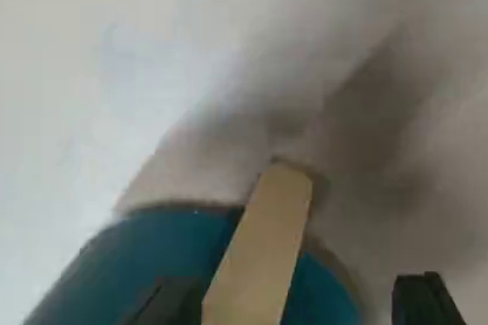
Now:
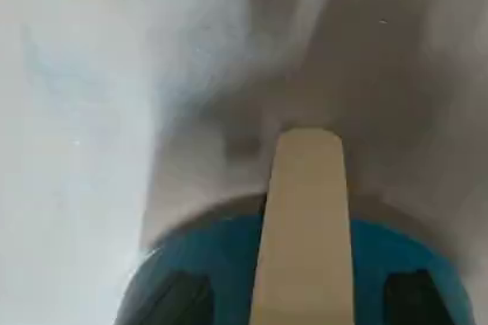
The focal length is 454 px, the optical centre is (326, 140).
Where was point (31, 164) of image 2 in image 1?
[57, 112]
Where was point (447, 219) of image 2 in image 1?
[370, 278]
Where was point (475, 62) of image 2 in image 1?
[432, 165]
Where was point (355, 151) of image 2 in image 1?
[319, 198]
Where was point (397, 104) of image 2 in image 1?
[364, 175]
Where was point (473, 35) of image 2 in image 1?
[436, 146]
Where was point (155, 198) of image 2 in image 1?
[144, 176]
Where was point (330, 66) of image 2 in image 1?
[327, 128]
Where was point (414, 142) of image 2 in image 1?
[367, 207]
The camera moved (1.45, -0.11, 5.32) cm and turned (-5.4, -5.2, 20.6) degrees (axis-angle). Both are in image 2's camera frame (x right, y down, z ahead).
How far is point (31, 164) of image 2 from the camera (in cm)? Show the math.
Same point in image 1: (57, 112)
Lens distortion: small
Without the rotation = (57, 112) rotated by (5.4, 5.2, -20.6) degrees = (109, 157)
Parallax in x = 109 - 31 = 78 px
Pixels from centre = 109 - 326 = -217 px
Depth = (focal length * move right - pixels from centre * move ahead) / parallax = (454 * 1.45 - (-217) * 5.32) / 78 = (658.3 - (-1154.44)) / 78 = 1812.74 / 78 = 23.2 cm
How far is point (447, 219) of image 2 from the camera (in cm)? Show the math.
Same point in image 1: (370, 278)
Lens distortion: small
Without the rotation = (370, 278) rotated by (5.4, 5.2, -20.6) degrees = (448, 204)
Parallax in y = 204 - 219 = -15 px
Pixels from centre = 204 - 140 = 64 px
Depth = (focal length * move down - pixels from centre * move ahead) / parallax = (454 * (-0.11) - 64 * 5.32) / (-15) = (-49.94 - 340.48) / (-15) = -390.42 / (-15) = 26.0 cm
